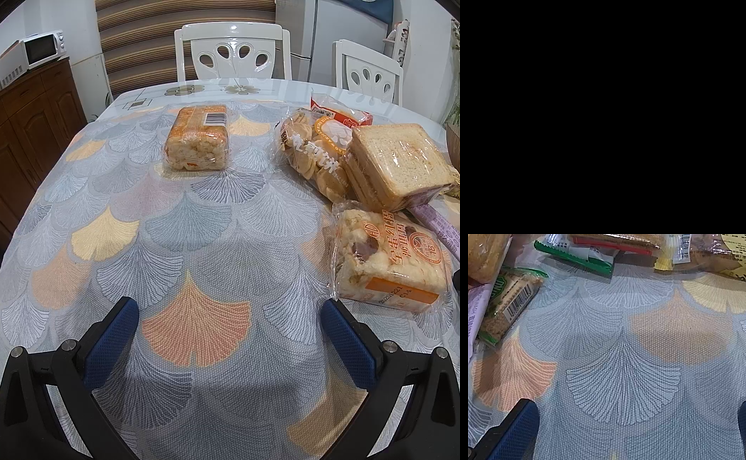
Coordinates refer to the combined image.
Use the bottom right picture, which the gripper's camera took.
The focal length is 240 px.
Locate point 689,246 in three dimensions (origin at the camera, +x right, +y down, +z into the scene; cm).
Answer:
(5.1, -6.3, 13.3)

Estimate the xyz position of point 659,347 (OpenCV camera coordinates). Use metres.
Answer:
(0.028, 0.000, 0.124)

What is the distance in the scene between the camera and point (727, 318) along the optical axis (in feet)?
0.414

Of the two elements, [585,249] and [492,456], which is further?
[585,249]

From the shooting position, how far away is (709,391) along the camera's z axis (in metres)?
0.107

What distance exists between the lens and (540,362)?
12.8 centimetres

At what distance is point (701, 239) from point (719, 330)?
6.0 centimetres

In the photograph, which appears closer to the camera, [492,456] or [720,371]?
[492,456]

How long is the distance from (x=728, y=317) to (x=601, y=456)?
10.4 cm

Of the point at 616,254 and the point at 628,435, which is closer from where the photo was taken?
the point at 628,435

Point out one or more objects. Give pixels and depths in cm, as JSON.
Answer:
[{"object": "yellow snack bag", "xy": [730, 249], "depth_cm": 12.2}, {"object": "green cracker pack", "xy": [510, 303], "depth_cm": 13.7}, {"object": "patterned cloth", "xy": [653, 361], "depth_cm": 12.0}]

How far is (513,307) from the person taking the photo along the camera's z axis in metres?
0.140

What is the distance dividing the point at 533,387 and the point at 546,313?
49 millimetres

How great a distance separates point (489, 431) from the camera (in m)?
0.082

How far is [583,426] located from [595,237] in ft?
0.360

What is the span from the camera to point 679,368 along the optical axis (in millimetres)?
116

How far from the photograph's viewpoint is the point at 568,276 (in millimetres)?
159

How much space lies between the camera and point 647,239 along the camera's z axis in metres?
0.134
